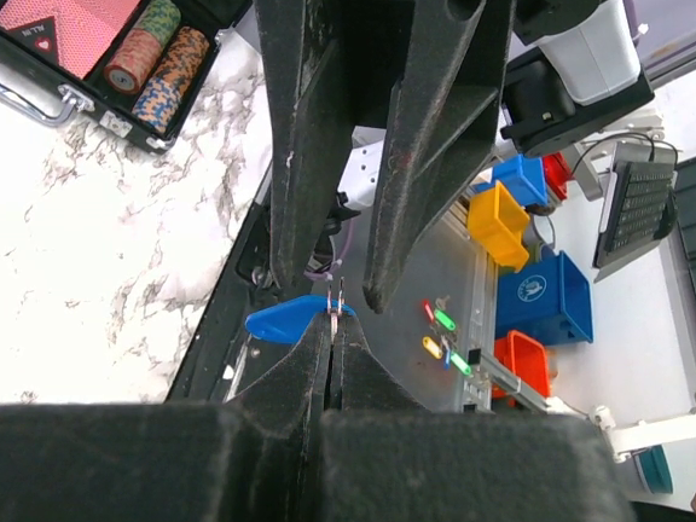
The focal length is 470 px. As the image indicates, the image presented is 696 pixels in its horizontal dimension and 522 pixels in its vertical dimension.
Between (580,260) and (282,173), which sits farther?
(580,260)

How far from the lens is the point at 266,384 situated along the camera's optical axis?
0.090 metres

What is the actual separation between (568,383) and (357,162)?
7.264 feet

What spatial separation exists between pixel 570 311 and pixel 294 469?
248.7 centimetres

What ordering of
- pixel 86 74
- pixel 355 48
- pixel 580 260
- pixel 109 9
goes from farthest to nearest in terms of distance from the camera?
pixel 580 260 → pixel 109 9 → pixel 86 74 → pixel 355 48

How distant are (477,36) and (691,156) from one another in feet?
9.666

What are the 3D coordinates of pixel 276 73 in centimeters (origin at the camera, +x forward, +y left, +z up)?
(12.7, 1.9, 5.0)

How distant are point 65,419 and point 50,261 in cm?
49.8

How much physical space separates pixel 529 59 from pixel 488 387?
0.641 meters

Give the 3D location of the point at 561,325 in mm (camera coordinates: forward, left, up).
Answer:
(2258, -1033, -313)

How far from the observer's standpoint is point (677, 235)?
2.286 meters

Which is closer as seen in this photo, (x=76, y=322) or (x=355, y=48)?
(x=355, y=48)

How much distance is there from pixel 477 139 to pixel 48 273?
0.440 meters

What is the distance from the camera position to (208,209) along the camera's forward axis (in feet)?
1.961

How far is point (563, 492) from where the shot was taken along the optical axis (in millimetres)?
30

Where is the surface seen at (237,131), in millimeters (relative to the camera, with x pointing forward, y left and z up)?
(668, 155, 182)

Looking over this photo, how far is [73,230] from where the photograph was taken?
0.478 m

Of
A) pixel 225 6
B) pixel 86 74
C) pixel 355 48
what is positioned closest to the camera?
pixel 355 48

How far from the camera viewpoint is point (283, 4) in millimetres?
122

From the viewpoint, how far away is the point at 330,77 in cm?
14.2

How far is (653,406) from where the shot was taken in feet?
6.532

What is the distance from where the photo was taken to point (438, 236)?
0.953m

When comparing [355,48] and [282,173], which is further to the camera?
[355,48]
